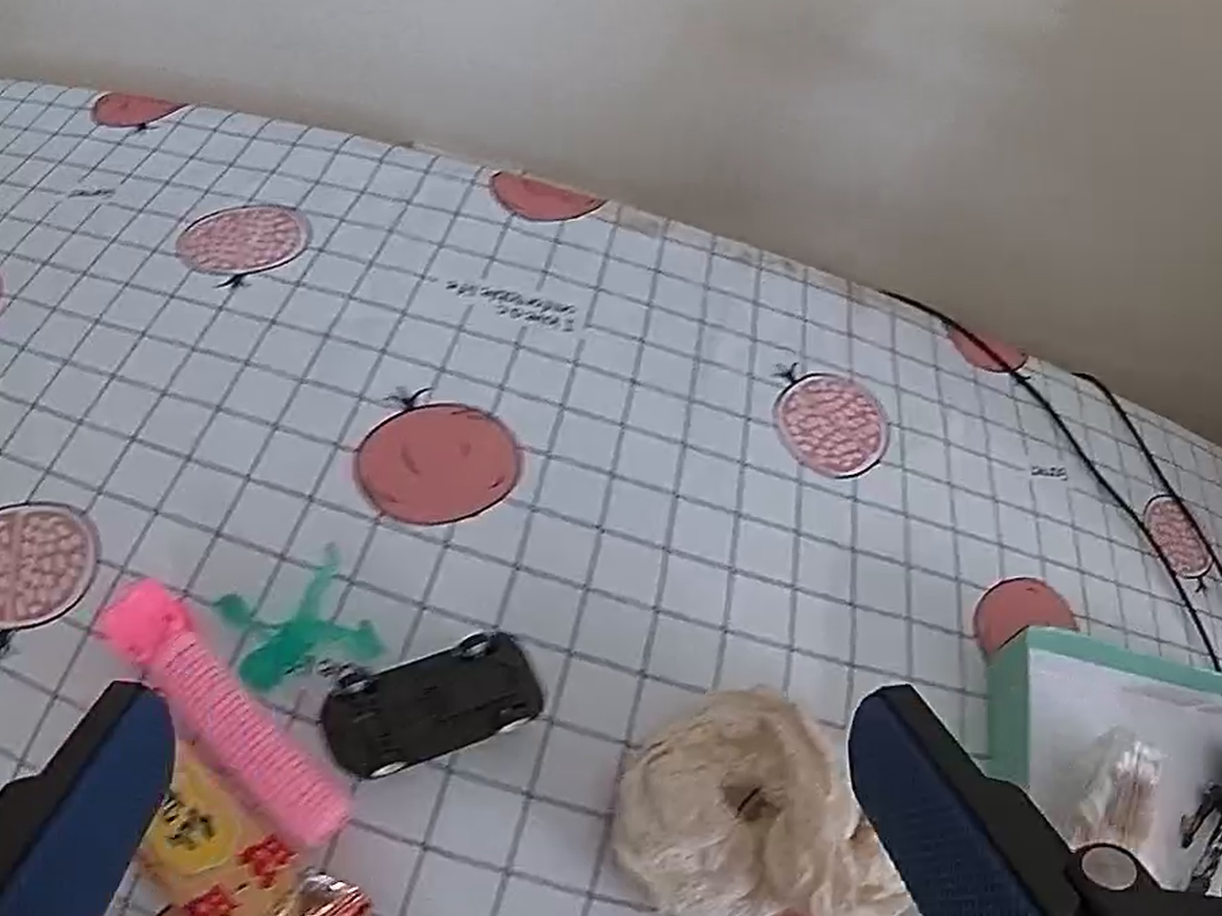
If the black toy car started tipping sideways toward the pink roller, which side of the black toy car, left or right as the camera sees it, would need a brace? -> Left
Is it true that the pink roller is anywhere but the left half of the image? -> No
